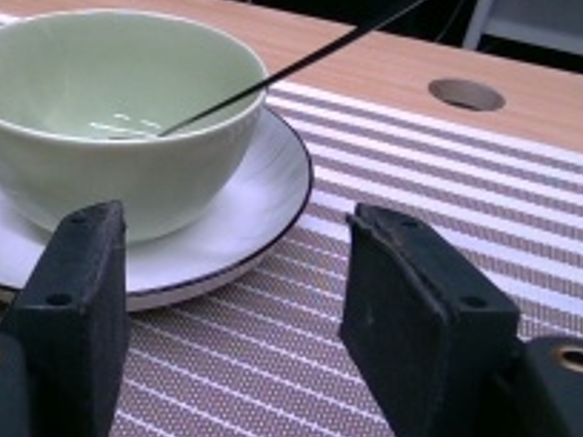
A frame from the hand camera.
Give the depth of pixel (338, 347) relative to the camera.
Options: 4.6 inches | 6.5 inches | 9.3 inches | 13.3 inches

9.3 inches

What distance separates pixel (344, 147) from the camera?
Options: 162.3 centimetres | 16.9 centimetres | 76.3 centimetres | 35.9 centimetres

35.9 centimetres

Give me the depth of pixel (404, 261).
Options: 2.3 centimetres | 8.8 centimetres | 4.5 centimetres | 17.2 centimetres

8.8 centimetres

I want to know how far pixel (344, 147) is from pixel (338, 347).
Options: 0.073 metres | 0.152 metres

0.152 metres

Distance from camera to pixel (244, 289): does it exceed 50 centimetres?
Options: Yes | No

No

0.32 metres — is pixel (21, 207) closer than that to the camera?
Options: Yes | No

Yes

